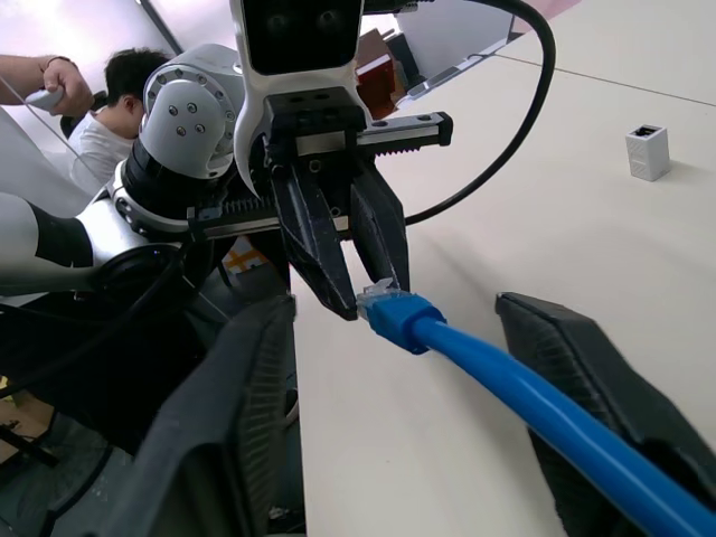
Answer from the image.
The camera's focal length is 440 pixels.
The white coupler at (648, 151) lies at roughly 299 millimeters from the camera.
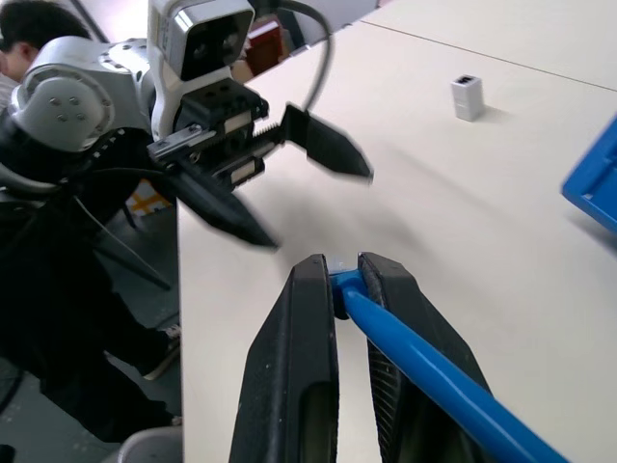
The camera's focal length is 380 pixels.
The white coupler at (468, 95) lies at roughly 322 millimeters from the camera.
